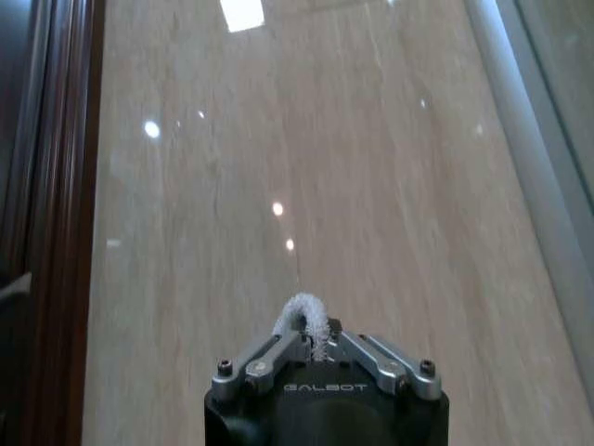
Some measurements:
Q1. Tell me the distance between the spot at (356,72) and the spot at (393,145). (Unit: centimeters) Just the number.
A1. 8.6

Q2. Where along the depth axis is the spot at (356,72), counting from the camera? (Unit: centimeters) Just the number.
A2. 37.1

Q3. Could you work out the distance between the spot at (91,416) and the spot at (410,183)? (Unit: centimeters) Just the number.
A3. 38.0

Q4. Estimate the distance between the camera and the spot at (223,60). (Unit: centimeters) Just the number.
A4. 38.5

Q5. distance between the spot at (344,178) and the spot at (435,148)? (Unit: centimeters) Just the number.
A5. 10.8

Q6. What's the z-distance of the spot at (410,183) from the camera? (Unit: centimeters) Just the number.
A6. 33.5

Q7. Estimate depth: the spot at (393,145). (Unit: centimeters) Just the number.
A7. 34.7

